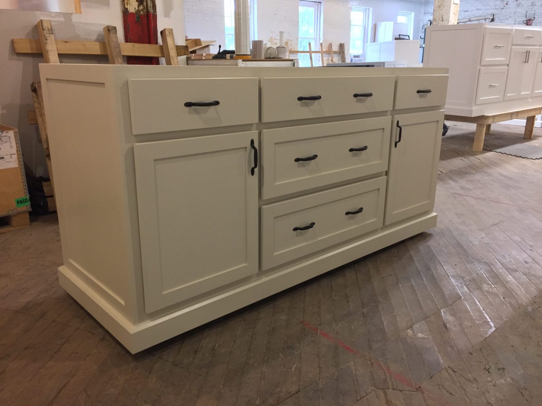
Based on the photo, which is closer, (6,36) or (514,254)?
(514,254)

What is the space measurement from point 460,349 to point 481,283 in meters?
0.52

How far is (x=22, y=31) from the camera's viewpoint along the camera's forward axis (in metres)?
2.56

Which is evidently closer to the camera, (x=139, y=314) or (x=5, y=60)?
(x=139, y=314)

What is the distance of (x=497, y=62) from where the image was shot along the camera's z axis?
13.8 feet

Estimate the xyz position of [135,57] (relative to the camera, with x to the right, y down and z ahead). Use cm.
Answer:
(-94, -101, 296)

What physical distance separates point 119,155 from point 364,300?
1.05m

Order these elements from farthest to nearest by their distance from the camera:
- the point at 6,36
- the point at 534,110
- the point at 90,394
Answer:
the point at 534,110, the point at 6,36, the point at 90,394

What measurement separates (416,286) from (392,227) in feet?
1.27

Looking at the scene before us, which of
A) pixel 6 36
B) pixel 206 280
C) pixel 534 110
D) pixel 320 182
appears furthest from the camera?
pixel 534 110

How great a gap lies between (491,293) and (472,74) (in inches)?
119

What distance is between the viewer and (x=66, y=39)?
2678 millimetres

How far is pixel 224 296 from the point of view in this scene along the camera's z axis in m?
1.44

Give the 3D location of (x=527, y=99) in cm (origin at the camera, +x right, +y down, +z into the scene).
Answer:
(288, -117, 479)

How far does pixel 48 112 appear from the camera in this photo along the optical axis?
144 cm

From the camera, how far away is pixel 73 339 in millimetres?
1382

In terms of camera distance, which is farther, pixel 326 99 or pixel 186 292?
pixel 326 99

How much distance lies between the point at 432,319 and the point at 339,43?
8.16 metres

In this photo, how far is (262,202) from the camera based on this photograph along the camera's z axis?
4.85 feet

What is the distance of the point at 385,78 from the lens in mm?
1763

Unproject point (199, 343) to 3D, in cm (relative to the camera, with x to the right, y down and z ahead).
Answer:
(-23, 45, 137)

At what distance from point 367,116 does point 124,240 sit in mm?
1095

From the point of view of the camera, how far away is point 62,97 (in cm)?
134
